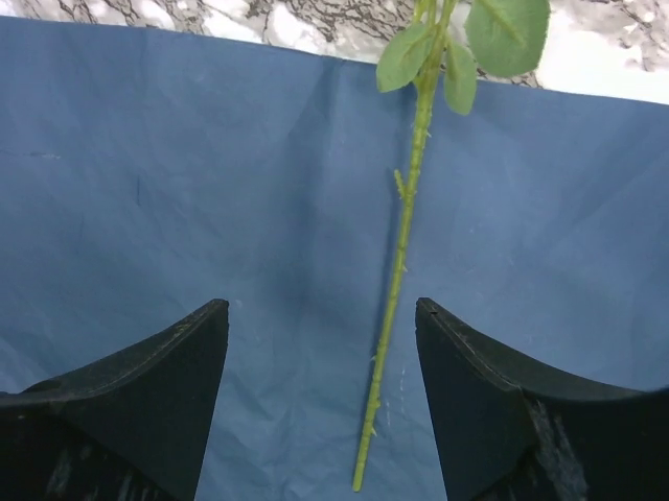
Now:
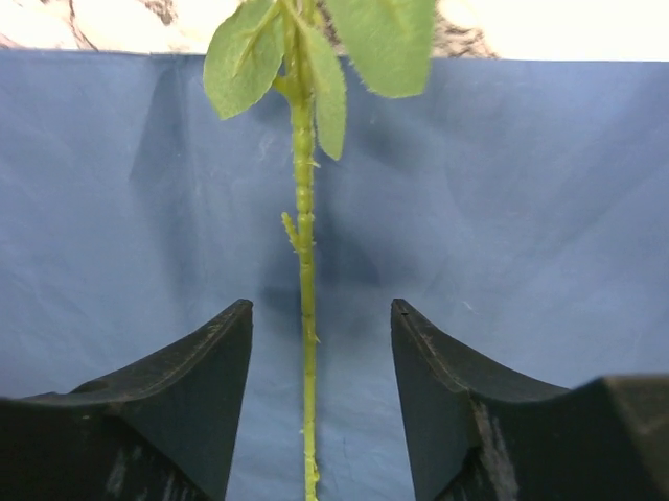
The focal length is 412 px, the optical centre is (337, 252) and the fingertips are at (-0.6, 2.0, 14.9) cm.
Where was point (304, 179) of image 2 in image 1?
[419, 143]
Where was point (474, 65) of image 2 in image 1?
[527, 91]
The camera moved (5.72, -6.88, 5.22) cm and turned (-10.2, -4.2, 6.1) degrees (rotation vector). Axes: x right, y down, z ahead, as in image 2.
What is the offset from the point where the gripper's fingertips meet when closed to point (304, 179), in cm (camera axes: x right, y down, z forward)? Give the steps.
Match in image 1: (419, 143)
Lens distortion: small
Corrected for the turn = (419, 143) rotated by (10.2, 4.2, -6.1) degrees = (440, 46)
Disparity in x = 440 − 304 = 136 px
Pixels from centre = 440 − 337 = 103 px
Depth = (focal length × move right − pixels from centre × move ahead) / disparity = (412 × 5.72 − 103 × 5.22) / 136 = (2356.64 − 537.66) / 136 = 1818.98 / 136 = 13.4 cm
Right of the camera = (x − centre x) × depth / focal length = (304 − 337) × 13.4 / 412 = -1.1 cm
Down from the camera = (y − centre y) × depth / focal length = (179 − 252) × 13.4 / 412 = -2.4 cm
From the fingertips = (right, down, depth) − fingertips = (-1.1, -2.4, 13.4) − (-0.6, 2.0, 14.9) = (-0.5, -4.4, -1.5) cm
Between the fingers? no
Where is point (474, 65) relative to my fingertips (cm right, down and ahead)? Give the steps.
Match in image 1: (527, 91)
Lens distortion: small
Corrected for the turn = (527, 91) rotated by (10.2, 4.2, -6.1) degrees = (561, -34)
Disparity in y = -34 − 65 = -99 px
Pixels from centre = -34 − 252 = -286 px
Depth = (focal length × move down − pixels from centre × move ahead) / disparity = (412 × (-6.88) − (-286) × 5.22) / (-99) = (-2834.56 − (-1492.92)) / (-99) = -1341.64 / (-99) = 13.6 cm
Right of the camera = (x − centre x) × depth / focal length = (474 − 337) × 13.6 / 412 = 4.5 cm
Down from the camera = (y − centre y) × depth / focal length = (65 − 252) × 13.6 / 412 = -6.2 cm
From the fingertips = (right, down, depth) − fingertips = (4.5, -6.2, 13.6) − (-0.6, 2.0, 14.9) = (5.1, -8.2, -1.3) cm
Between the fingers? no
